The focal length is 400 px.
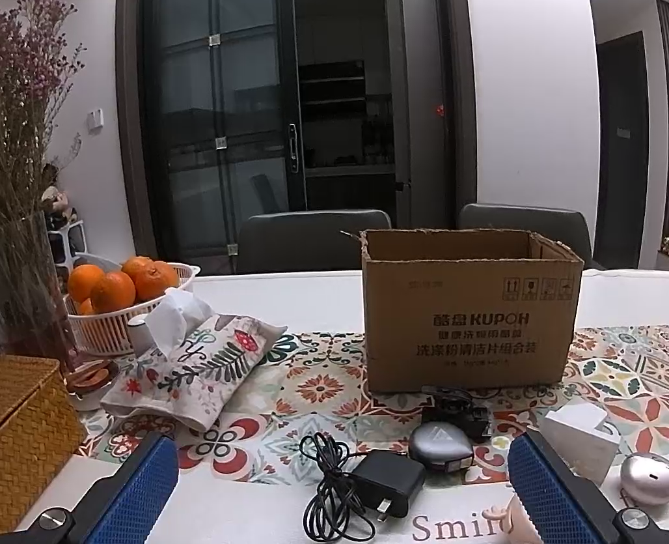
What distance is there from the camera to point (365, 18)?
1.819 metres

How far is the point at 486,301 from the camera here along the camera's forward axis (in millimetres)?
363

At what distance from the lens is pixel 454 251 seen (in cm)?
49.5

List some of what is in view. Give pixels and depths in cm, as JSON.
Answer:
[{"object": "small black gadget", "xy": [455, 410], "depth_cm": 34.2}, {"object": "open cardboard box", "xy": [470, 311], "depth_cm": 36.8}, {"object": "floral tissue pouch", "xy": [192, 364], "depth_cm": 38.8}, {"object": "grey teardrop case", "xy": [440, 445], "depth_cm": 30.1}]

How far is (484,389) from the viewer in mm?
407

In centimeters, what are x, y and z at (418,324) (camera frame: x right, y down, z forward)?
(8.1, 5.0, 37.9)

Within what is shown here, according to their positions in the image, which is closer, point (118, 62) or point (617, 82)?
point (118, 62)

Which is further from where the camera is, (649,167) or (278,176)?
(649,167)

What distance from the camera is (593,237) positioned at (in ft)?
5.041

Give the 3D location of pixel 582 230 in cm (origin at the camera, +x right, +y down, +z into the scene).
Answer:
(65.4, -12.8, 91.7)

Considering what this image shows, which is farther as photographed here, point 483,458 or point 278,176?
point 278,176

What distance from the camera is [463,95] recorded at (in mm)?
1431

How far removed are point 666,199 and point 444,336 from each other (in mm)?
2870

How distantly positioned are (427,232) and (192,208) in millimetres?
1552

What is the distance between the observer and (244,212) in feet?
5.863

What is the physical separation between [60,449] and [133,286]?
284mm

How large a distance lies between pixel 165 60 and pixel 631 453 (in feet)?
6.758

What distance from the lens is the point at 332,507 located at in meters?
0.262
